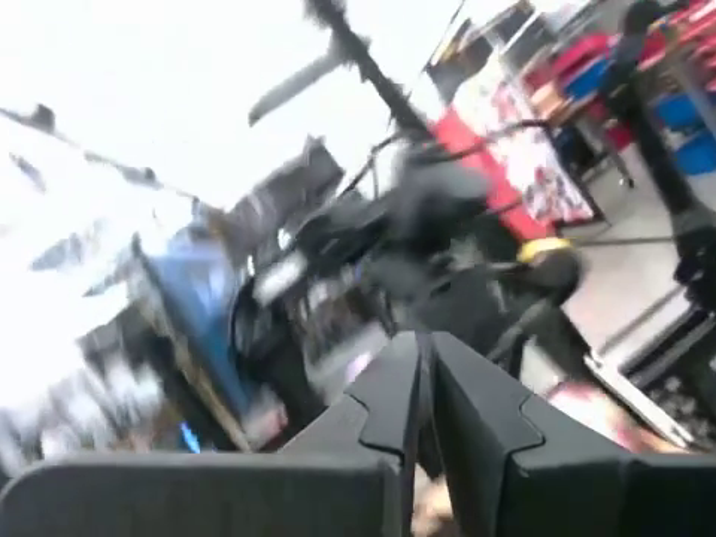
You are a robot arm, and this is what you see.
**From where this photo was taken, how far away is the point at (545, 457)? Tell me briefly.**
The depth is 5.5 centimeters.

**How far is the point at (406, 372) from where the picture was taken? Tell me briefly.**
It's about 8.1 centimeters away.

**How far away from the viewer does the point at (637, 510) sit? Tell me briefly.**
It's roughly 3.6 centimeters from the lens.

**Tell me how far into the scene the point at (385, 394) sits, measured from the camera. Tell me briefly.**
Its depth is about 7.3 centimeters.

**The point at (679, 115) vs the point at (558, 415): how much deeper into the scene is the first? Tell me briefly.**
That's about 349.1 centimeters.

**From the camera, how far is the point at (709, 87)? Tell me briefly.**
328.9 centimeters from the camera.

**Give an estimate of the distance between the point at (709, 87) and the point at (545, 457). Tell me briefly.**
Roughly 428.1 centimeters.

